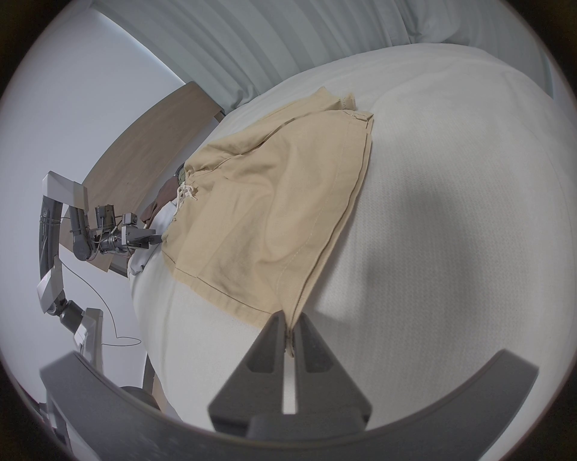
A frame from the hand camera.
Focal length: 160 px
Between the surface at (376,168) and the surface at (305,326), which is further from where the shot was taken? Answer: surface at (376,168)
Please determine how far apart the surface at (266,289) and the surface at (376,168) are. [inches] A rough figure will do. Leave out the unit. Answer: 5
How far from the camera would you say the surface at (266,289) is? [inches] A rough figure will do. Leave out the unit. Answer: 4
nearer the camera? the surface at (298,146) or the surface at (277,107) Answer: surface at (298,146)
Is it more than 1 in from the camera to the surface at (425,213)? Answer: Yep
